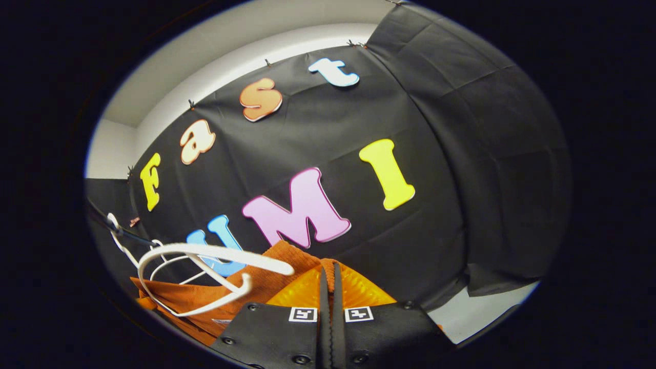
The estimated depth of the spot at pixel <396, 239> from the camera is 568 mm.
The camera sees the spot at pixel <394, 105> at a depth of 628 mm.
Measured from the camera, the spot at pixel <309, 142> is 592 mm away.
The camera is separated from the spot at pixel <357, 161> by 589 mm.
